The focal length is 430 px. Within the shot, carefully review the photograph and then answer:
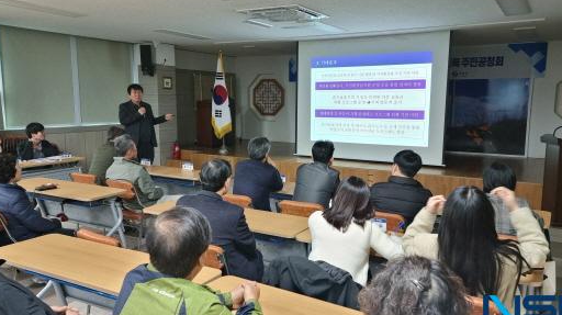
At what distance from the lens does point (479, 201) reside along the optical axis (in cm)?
166

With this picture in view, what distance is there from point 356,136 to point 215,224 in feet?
17.5

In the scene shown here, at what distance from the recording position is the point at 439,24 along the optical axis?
5.94m

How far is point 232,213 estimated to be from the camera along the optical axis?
228 centimetres

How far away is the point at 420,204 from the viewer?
2.90 meters

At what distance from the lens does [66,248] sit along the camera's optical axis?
7.58ft

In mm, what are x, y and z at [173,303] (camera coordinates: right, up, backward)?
(-286, -390, -1144)

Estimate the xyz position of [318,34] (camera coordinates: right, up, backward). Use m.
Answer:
(0.62, 2.00, -6.95)

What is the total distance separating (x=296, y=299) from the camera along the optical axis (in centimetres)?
170

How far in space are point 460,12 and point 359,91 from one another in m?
2.25

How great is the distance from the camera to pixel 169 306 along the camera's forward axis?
114 centimetres

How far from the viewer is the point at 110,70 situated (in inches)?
310

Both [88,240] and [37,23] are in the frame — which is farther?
[37,23]

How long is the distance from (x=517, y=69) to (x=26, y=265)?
8317 millimetres

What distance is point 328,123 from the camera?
753 centimetres

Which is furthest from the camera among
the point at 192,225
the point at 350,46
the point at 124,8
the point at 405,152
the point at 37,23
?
the point at 350,46

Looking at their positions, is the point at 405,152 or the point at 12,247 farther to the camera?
the point at 405,152

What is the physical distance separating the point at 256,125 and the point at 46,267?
8891mm

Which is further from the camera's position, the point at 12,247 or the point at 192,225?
the point at 12,247

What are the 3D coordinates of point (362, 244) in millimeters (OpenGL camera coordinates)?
(406, -430, -2113)

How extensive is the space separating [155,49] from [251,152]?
5284 millimetres

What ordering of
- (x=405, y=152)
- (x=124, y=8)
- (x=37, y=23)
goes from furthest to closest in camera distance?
(x=37, y=23) > (x=124, y=8) > (x=405, y=152)

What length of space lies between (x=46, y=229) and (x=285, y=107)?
25.5 ft
